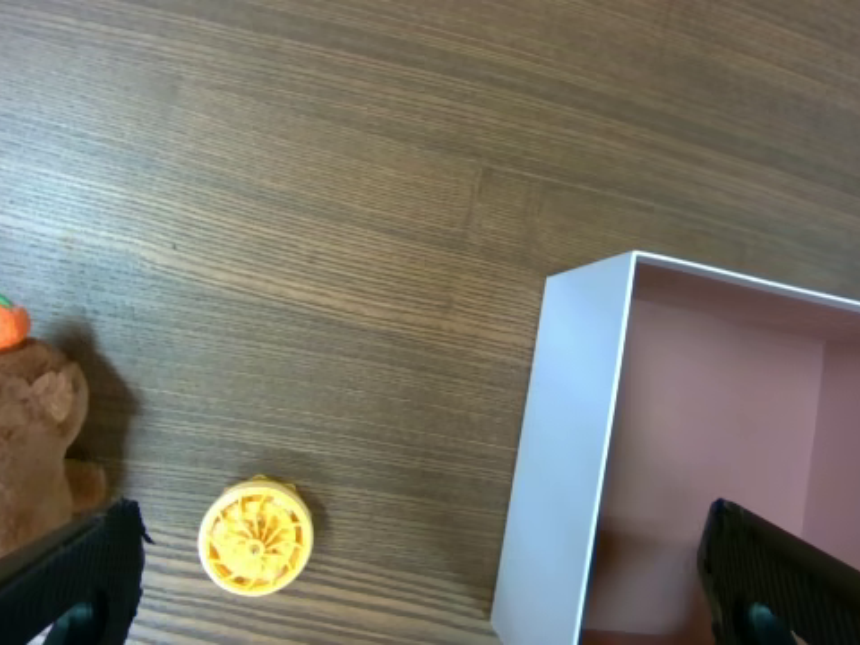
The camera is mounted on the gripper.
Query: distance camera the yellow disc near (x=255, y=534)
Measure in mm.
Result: That's 266 mm.
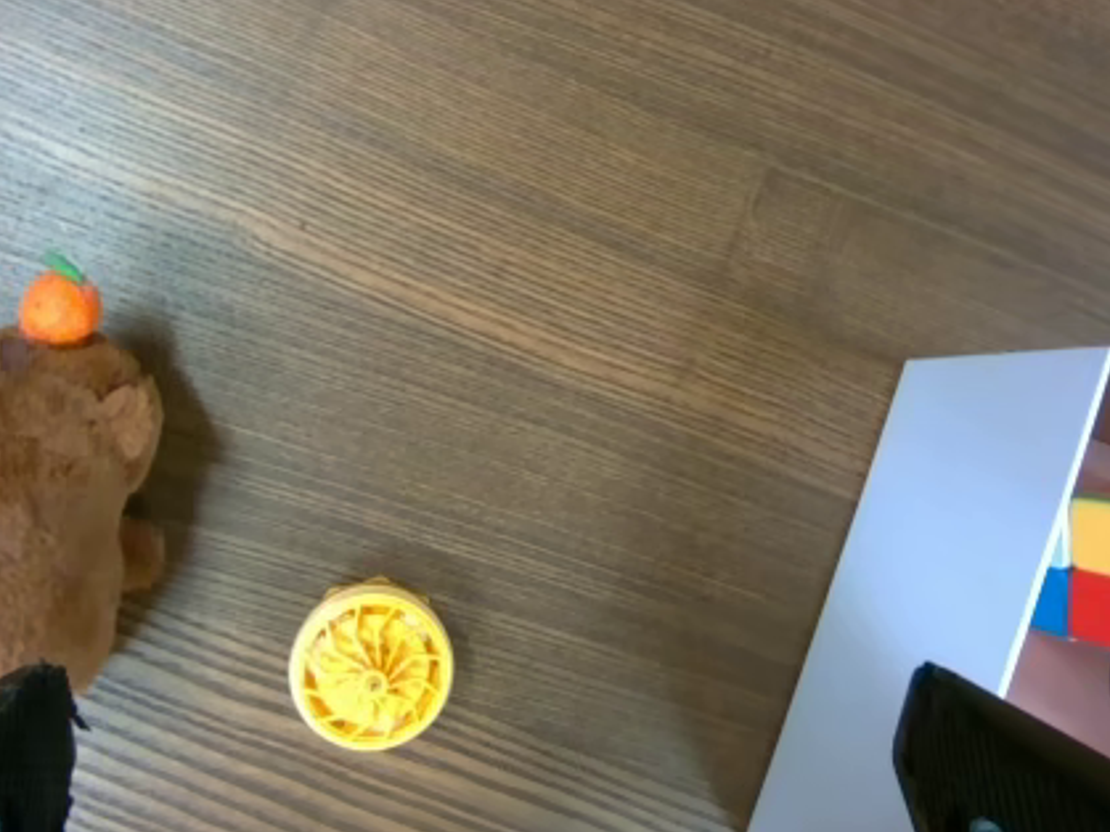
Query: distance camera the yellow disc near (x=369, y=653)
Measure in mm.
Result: That's 268 mm.
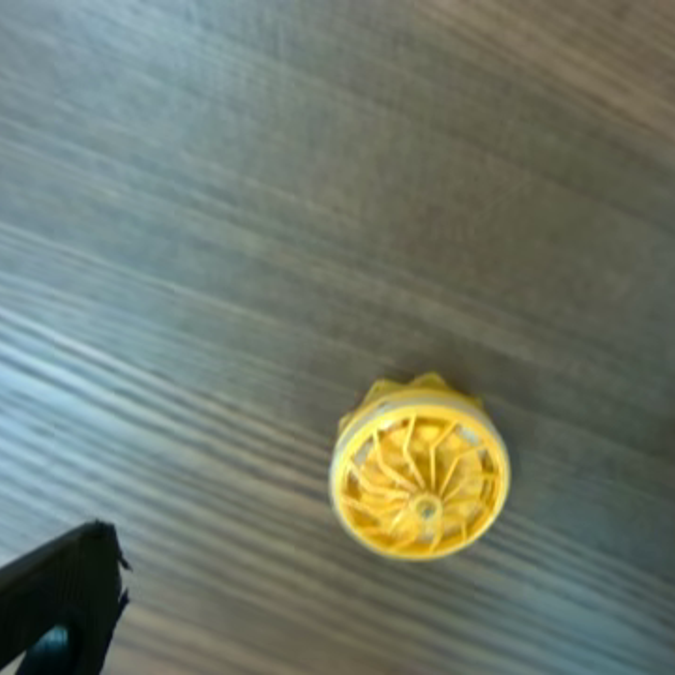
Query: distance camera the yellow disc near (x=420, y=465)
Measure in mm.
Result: That's 170 mm.
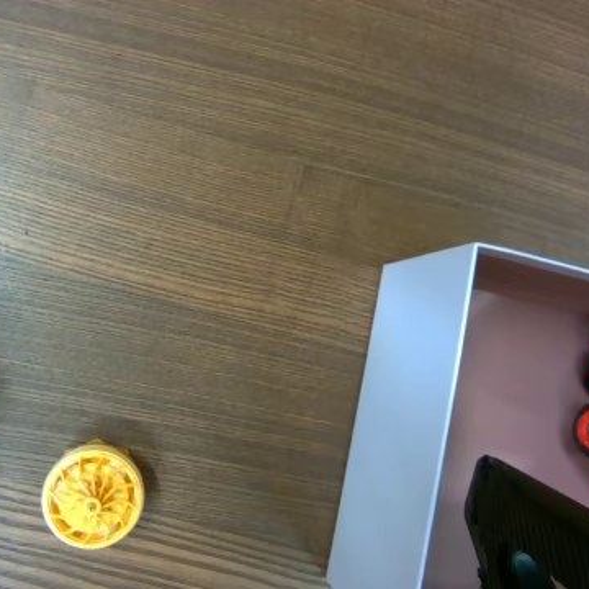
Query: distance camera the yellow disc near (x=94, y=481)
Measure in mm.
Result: That's 269 mm.
